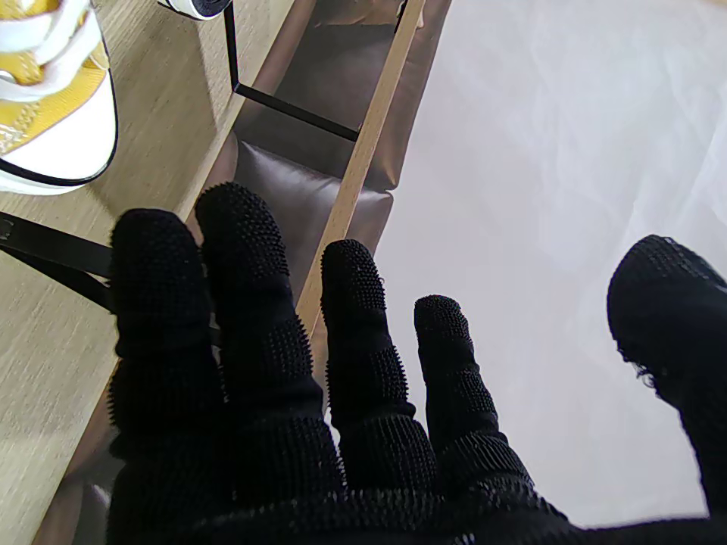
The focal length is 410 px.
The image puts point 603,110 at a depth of 0.580 m.
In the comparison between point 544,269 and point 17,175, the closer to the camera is point 17,175.
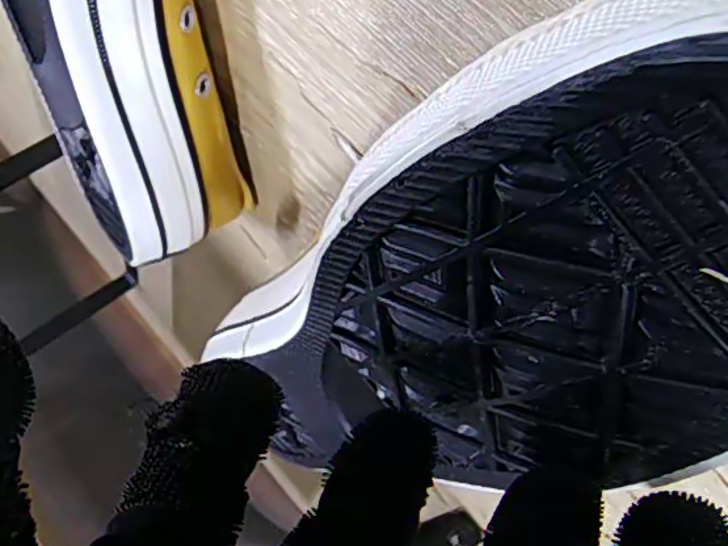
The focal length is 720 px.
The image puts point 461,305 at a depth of 0.125 m.
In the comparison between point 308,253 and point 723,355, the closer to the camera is point 723,355.
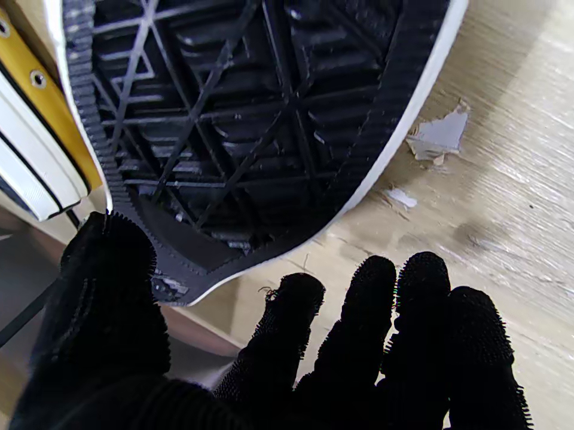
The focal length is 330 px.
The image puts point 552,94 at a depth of 0.081 m.
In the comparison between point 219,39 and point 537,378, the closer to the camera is point 219,39.
